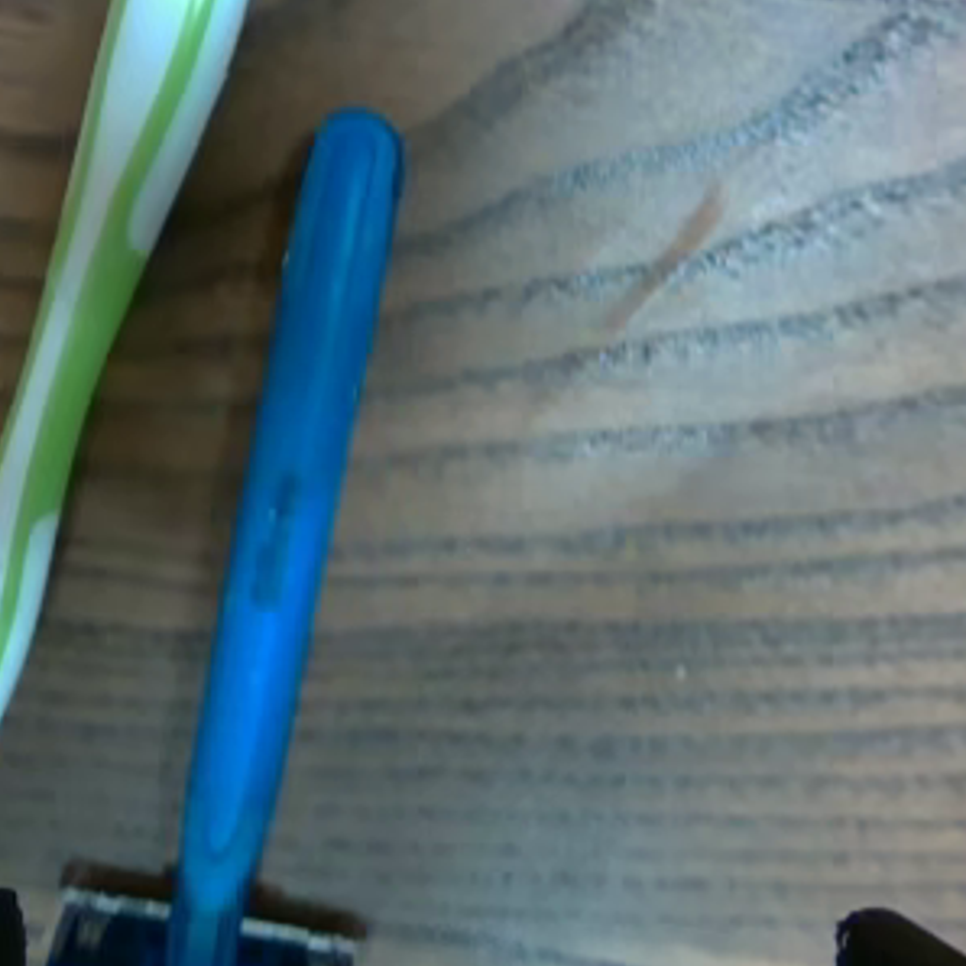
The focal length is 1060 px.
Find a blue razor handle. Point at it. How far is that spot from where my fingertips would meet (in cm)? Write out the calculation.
Where the fingertips would meet: pixel (411, 950), depth ≈ 9.5 cm
Blue razor handle: pixel (335, 264), depth ≈ 11.0 cm
Forward = object depth - fingertip depth = 11.0 - 9.5 = 1.5 cm
Right of the fingertips ≈ -0.8 cm
Down from the fingertips ≈ -6.6 cm
Total distance = √(forward² + right² + down²) = √(1.5² + (-0.8)² + (-6.6)²) = 6.8 cm
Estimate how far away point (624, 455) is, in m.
0.13
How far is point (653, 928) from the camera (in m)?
0.15
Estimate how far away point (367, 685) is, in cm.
13.6
